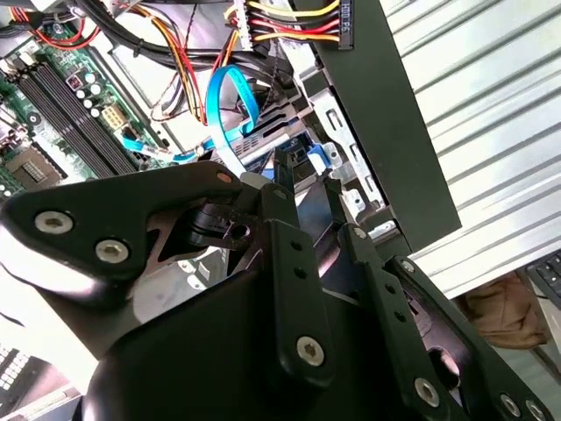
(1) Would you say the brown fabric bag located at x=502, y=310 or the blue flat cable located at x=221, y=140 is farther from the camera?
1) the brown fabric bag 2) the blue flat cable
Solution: 1) the brown fabric bag
